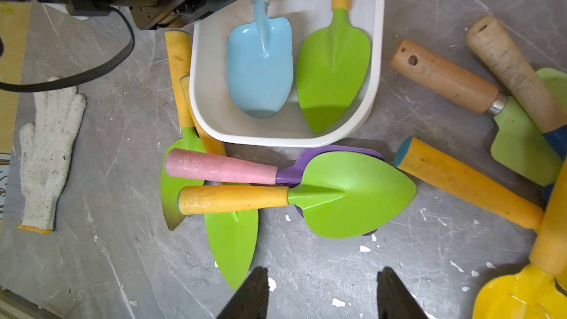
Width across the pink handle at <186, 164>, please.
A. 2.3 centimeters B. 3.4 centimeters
A
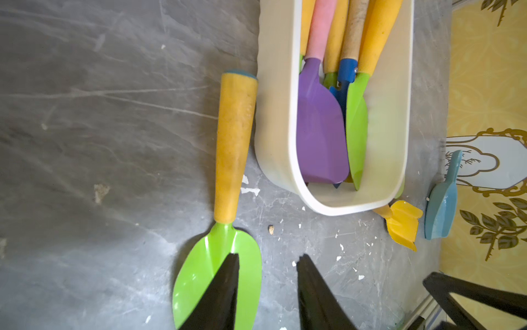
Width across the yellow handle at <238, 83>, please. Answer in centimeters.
2.2 centimeters.
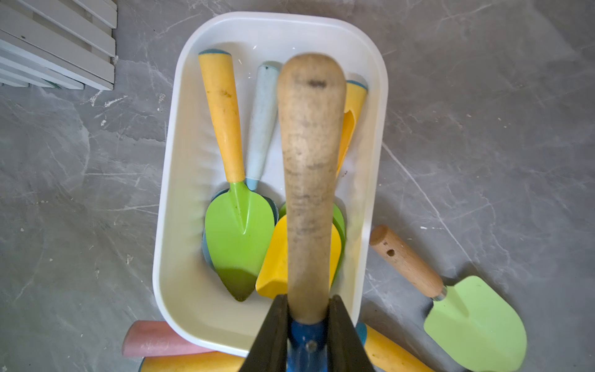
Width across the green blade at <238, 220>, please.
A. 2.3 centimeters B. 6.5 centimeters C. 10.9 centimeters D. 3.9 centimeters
B
